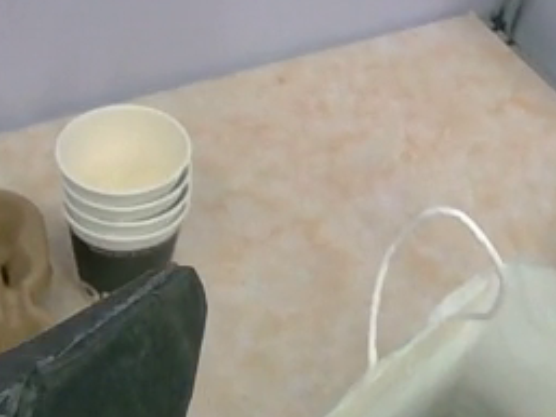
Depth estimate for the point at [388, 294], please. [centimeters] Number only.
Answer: 83.0
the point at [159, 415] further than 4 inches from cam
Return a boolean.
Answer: true
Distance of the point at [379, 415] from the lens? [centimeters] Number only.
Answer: 55.3
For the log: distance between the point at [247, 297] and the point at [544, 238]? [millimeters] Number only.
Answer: 301
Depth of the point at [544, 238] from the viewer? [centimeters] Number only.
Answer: 90.0
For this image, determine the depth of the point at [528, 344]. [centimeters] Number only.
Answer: 53.7
